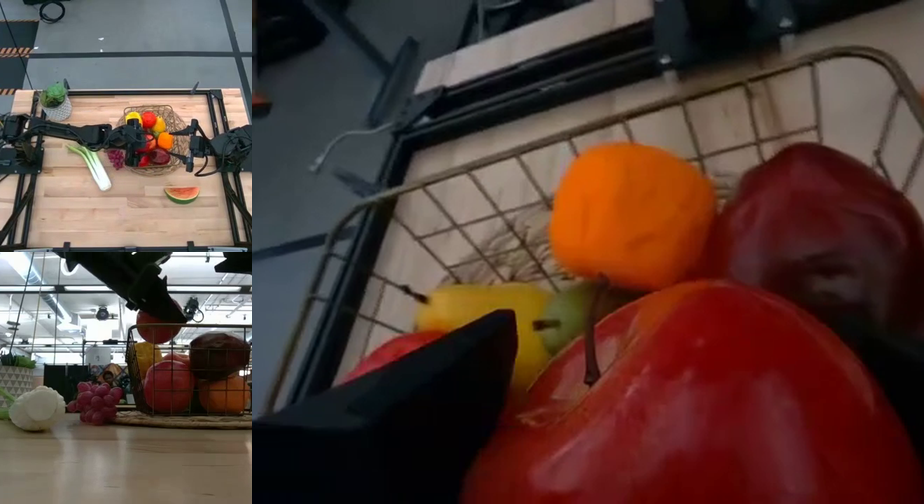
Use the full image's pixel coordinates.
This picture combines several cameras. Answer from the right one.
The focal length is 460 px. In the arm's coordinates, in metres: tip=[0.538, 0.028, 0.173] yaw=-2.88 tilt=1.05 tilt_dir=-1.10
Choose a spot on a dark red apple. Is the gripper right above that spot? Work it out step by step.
Dark red apple: at (828, 230)
Where the gripper would land: (773, 481)
Offset right in the picture ≈ 0.043 m
Offset up in the picture ≈ 0.045 m
Picture right, in the arm's axes = (cos(yaw), sin(yaw)) = (cos(-2.88), sin(-2.88)) = (-0.966, -0.259)
Picture up, in the arm's axes = (-sin(yaw), cos(yaw)) = (0.259, -0.966)
Move = offset right × picture right + offset up × picture up = 0.043 × (-0.966, -0.259) + 0.045 × (0.259, -0.966) = (-0.030, -0.055) m
Target = tip + move = (0.538, 0.028) + (-0.030, -0.055) = (0.508, -0.027) m
Distance to move = √((-0.030)² + (-0.055)²) = 0.063 m
Lined up (within 0.02 m)? 0.063 ≥ 0.02, so no
